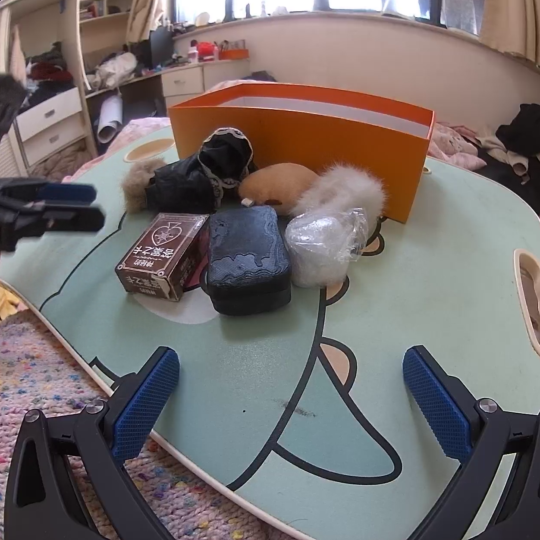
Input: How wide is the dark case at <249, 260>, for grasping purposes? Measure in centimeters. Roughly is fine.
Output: Roughly 4 cm.
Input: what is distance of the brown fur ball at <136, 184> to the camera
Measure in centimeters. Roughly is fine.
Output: The brown fur ball at <136, 184> sits about 18 cm away.
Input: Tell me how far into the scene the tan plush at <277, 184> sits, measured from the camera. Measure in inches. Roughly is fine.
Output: Close to 6 in.
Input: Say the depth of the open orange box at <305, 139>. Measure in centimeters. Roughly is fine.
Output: About 17 cm.
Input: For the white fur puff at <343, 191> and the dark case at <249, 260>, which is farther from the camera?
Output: The white fur puff is the farther one.
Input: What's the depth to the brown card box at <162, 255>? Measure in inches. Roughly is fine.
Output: I'd say 5 in.
